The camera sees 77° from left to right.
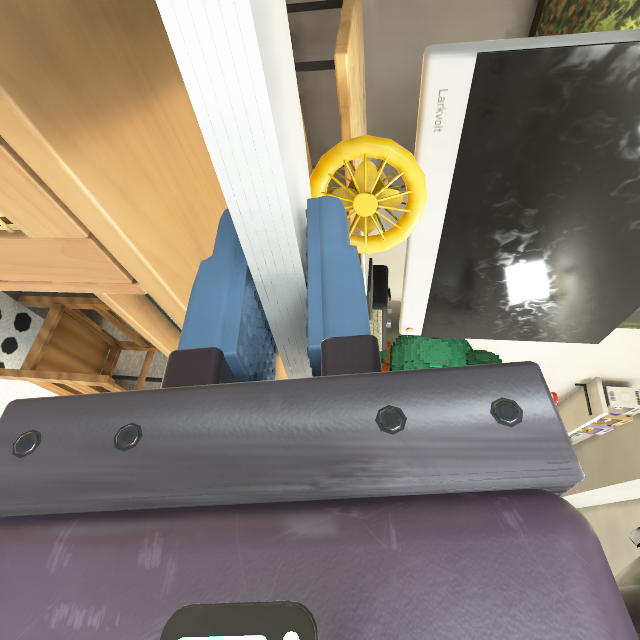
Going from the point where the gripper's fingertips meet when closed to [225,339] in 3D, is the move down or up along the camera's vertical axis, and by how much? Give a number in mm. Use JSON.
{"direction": "down", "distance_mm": 27}

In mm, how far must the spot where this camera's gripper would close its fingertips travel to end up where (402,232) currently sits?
362

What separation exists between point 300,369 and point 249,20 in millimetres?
93

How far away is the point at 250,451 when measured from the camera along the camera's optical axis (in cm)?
6.2

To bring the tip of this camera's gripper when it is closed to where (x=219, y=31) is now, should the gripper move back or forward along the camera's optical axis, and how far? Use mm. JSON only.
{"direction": "back", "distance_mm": 74}

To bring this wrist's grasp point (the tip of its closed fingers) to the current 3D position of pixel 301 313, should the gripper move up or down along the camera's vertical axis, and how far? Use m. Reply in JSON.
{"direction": "down", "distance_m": 0.021}

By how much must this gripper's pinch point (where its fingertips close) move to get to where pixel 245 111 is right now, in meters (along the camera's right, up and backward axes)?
(-0.003, 0.010, 0.065)

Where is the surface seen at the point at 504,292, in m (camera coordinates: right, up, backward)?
(0.351, 0.052, -0.759)

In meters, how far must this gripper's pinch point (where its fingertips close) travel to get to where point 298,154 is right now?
0.052

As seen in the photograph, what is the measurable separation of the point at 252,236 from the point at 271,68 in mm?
32

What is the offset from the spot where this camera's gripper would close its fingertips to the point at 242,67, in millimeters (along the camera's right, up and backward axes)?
(-2, 14, 70)

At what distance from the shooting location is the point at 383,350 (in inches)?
47.47

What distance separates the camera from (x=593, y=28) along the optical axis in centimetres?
57.8

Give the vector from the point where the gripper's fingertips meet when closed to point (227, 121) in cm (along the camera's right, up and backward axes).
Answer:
(-0.6, 0.9, 6.4)

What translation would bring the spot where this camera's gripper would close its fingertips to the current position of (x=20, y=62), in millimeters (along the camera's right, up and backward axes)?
(-124, 92, -48)

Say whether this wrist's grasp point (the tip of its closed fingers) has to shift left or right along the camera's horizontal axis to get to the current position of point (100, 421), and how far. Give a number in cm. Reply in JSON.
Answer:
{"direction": "left", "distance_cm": 2.8}

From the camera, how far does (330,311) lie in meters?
0.086

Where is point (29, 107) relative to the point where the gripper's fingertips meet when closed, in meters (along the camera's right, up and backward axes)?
(-0.124, 0.074, -0.053)

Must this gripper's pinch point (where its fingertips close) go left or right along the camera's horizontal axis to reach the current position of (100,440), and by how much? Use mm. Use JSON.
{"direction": "left", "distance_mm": 27}

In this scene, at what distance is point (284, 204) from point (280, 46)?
7.8cm
